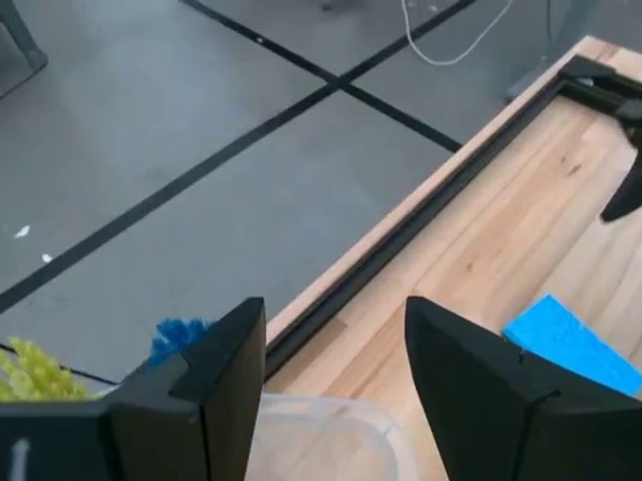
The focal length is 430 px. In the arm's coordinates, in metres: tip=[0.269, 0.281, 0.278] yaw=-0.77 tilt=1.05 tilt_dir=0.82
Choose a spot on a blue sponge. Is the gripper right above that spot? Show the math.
Blue sponge: pixel (550, 333)
Where the gripper would land: below the image
Offset right in the image ≈ 0.209 m
Offset up in the image ≈ 0.136 m
Image right, in the arm's axes = (cos(yaw), sin(yaw)) = (cos(-0.77), sin(-0.77)) = (0.718, -0.696)
Image up, in the arm's axes = (-sin(yaw), cos(yaw)) = (0.696, 0.718)
Move = offset right * image right + offset up * image up = 0.209 * (0.718, -0.696) + 0.136 * (0.696, 0.718) = (0.245, -0.048) m
Goal = tip + move = (0.269, 0.281) + (0.245, -0.048) = (0.514, 0.233) m
Distance to move = sqrt(0.245^2 + (-0.048)^2) = 0.250 m
Lined up (within 0.02 m)? 0.250 >= 0.02, so no
